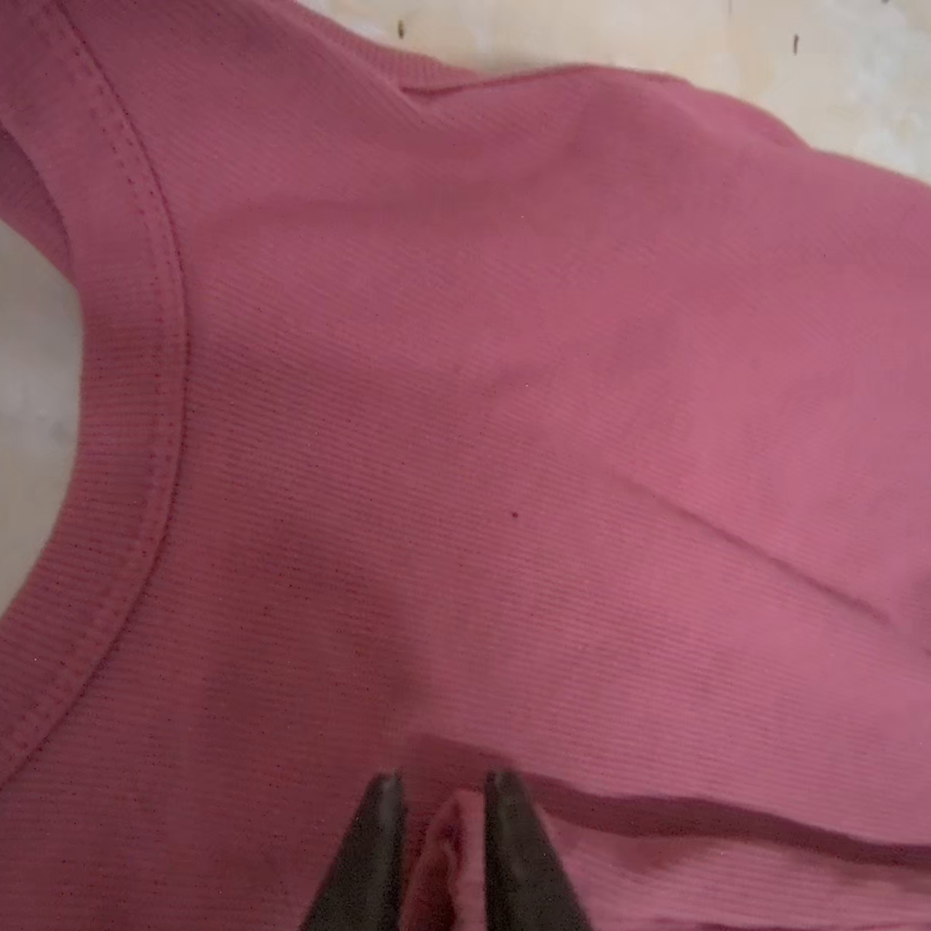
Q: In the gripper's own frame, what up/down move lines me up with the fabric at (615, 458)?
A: Up 35 millimeters.
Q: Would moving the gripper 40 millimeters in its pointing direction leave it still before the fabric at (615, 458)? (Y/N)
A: Y.
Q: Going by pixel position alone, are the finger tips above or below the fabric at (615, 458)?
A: Below.
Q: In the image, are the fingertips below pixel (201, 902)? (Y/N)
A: N.
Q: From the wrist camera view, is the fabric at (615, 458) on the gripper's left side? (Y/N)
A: N.
